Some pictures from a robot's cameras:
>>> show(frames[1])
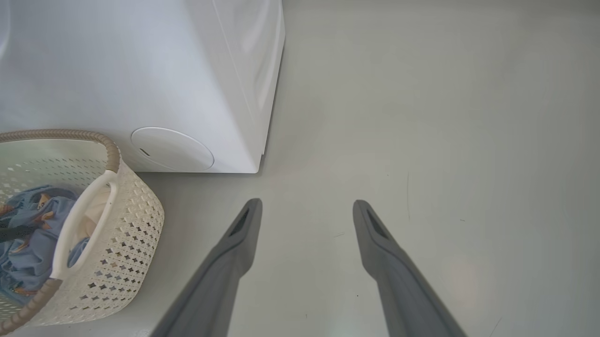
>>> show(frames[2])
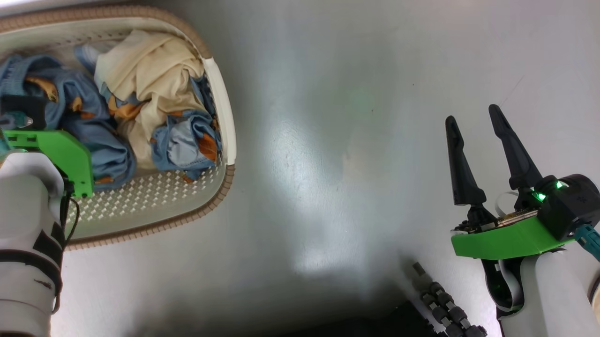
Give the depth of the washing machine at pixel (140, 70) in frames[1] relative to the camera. 197 mm
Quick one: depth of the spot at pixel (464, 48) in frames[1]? 487 mm
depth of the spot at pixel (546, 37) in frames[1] 493 mm
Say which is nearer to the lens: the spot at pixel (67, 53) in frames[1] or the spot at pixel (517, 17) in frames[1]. the spot at pixel (67, 53) in frames[1]
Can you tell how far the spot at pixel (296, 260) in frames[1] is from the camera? 294 mm
